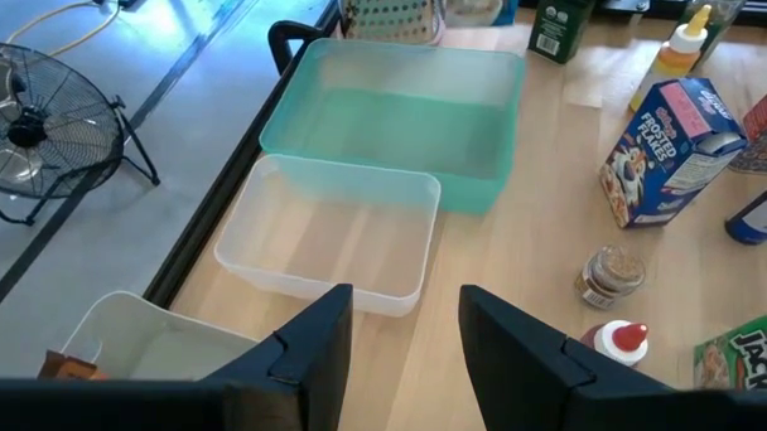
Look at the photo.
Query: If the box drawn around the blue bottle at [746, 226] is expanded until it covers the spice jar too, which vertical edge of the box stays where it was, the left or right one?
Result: right
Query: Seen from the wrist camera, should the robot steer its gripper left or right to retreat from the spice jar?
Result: left
